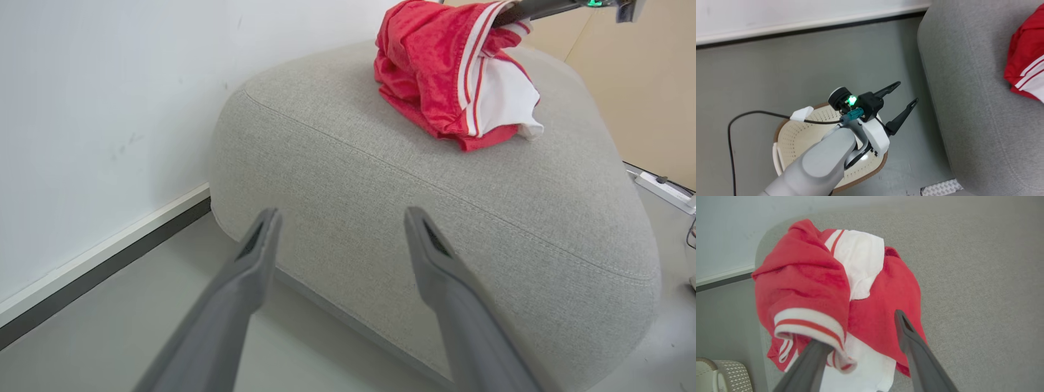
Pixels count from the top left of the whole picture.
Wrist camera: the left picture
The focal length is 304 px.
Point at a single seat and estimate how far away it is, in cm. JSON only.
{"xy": [434, 204], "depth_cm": 30.3}
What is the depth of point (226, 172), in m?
0.41
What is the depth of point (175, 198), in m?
0.56
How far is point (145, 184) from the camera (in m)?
0.48
